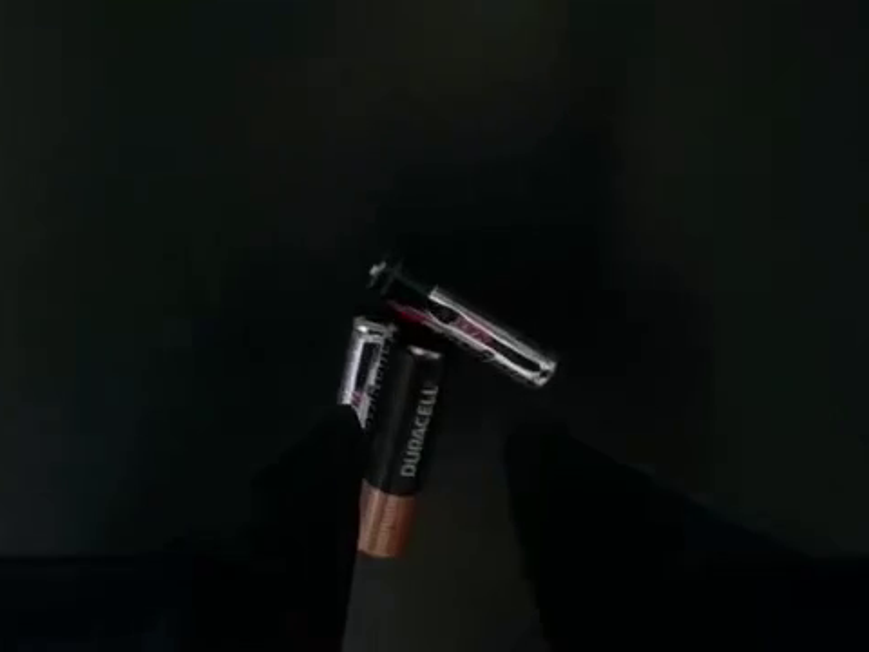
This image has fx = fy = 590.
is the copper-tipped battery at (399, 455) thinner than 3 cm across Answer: yep
